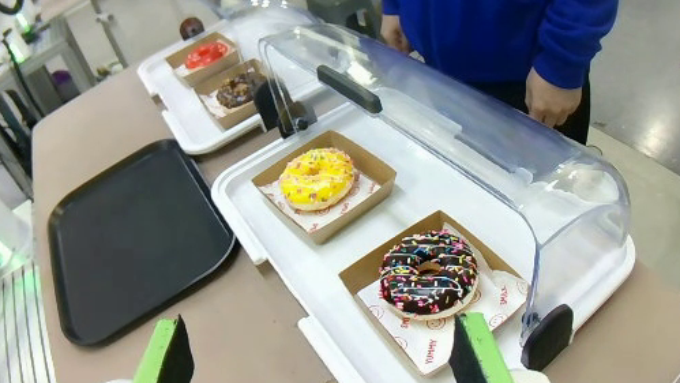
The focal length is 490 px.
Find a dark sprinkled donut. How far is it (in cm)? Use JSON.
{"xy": [429, 273], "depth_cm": 44.6}
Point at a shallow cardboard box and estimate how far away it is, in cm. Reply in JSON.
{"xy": [378, 191], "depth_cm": 55.3}
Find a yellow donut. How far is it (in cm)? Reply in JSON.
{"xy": [318, 179], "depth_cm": 58.3}
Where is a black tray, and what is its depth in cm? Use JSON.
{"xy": [135, 235], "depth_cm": 64.2}
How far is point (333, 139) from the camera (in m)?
0.653
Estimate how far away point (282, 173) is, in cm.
64.9
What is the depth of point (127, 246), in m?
0.629
